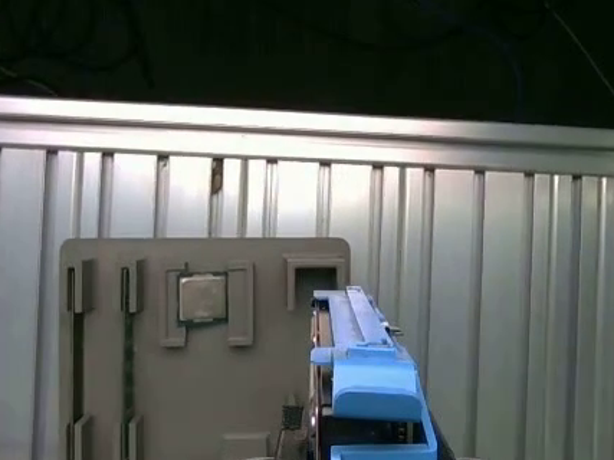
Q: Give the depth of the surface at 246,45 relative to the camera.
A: 125.2 cm
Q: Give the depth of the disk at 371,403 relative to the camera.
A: 11.2 cm
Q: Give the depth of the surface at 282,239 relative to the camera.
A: 41.8 cm
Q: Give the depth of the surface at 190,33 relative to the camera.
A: 124.5 cm
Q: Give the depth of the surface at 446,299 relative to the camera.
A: 43.5 cm
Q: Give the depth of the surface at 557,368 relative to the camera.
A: 44.0 cm
